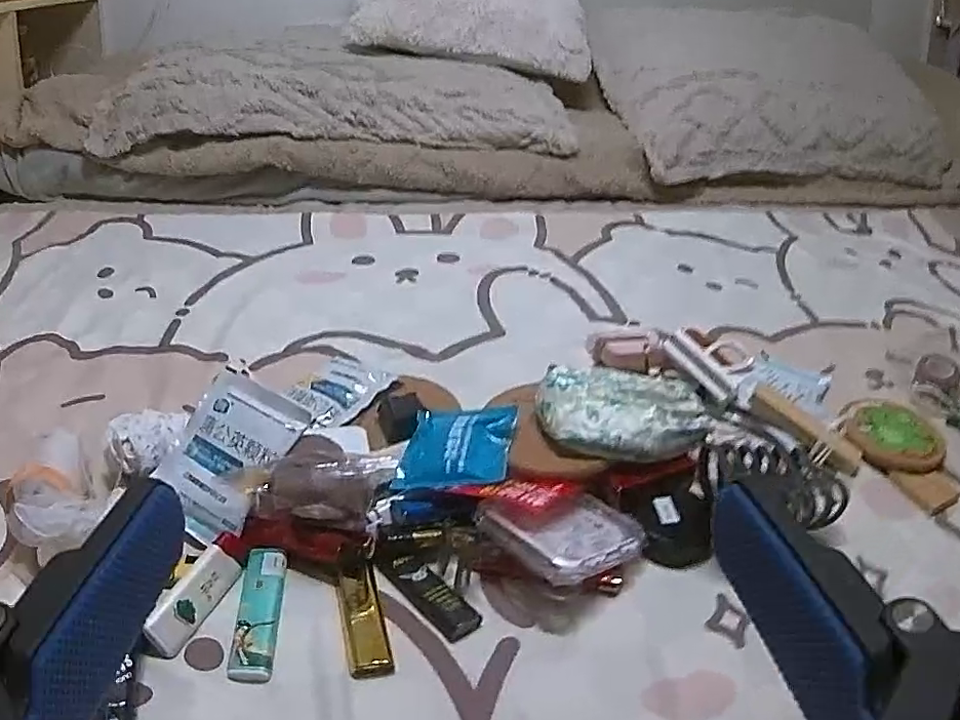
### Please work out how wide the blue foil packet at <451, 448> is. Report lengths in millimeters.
The blue foil packet at <451, 448>: about 61 millimeters.

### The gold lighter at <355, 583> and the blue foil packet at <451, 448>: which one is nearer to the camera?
It looks like the gold lighter is nearer.

